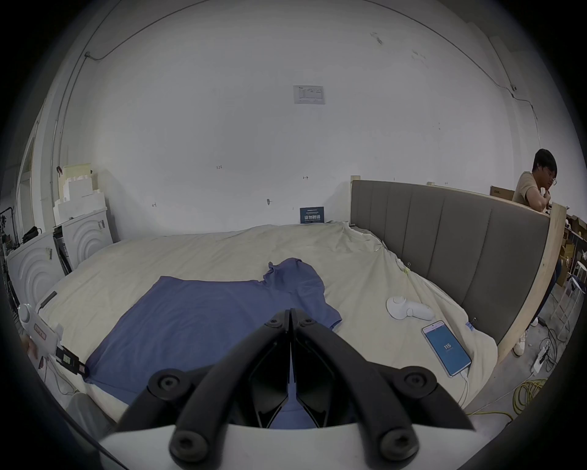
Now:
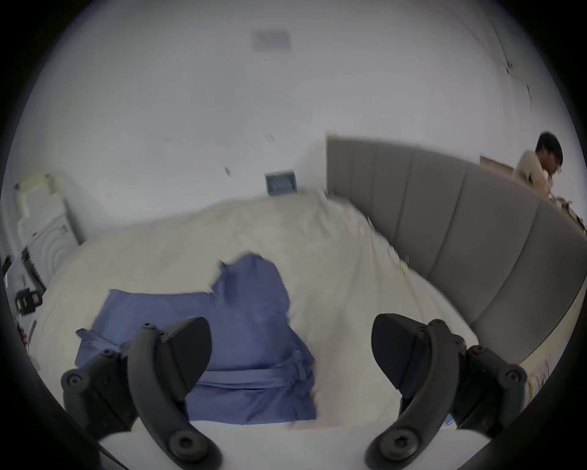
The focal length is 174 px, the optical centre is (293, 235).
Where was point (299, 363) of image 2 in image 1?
[333, 321]
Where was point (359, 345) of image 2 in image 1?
[375, 311]
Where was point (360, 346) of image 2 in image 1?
[377, 312]
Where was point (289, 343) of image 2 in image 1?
[324, 306]
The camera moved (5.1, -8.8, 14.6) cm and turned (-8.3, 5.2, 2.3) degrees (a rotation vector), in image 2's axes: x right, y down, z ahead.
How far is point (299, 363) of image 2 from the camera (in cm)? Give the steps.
In image 1: (333, 321)
Lens distortion: too large to triangulate
Depth ≈ 24.9 cm
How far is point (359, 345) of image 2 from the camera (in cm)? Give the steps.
In image 1: (375, 311)
Lens distortion: too large to triangulate
Depth ≈ 28.0 cm
